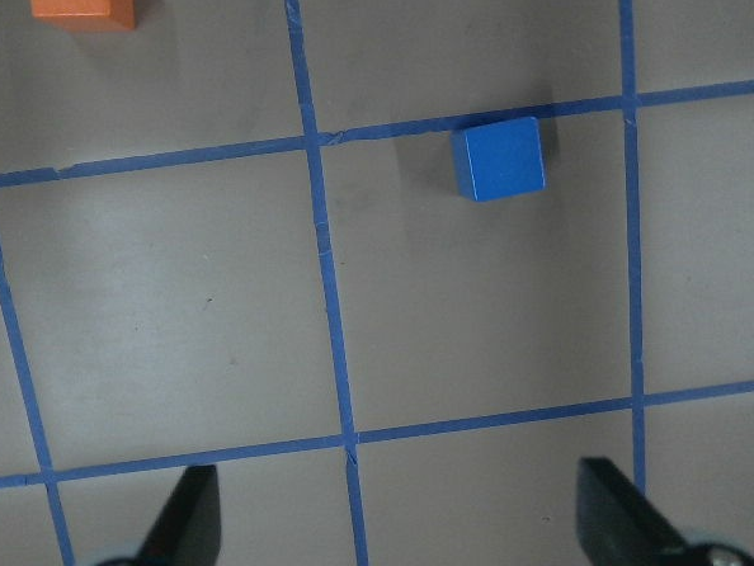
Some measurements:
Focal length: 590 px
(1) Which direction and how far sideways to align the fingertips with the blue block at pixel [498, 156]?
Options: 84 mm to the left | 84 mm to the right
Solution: 84 mm to the right
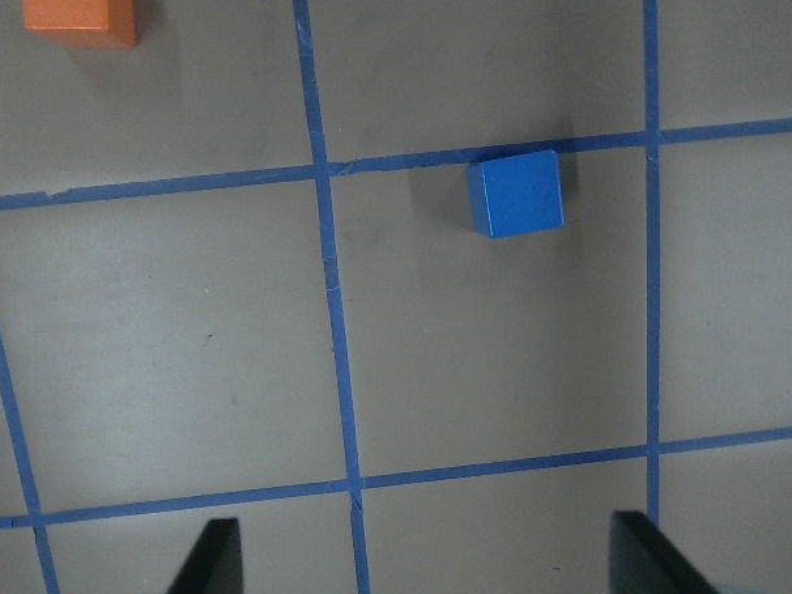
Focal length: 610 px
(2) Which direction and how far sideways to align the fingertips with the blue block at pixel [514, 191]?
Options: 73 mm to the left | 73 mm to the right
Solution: 73 mm to the right
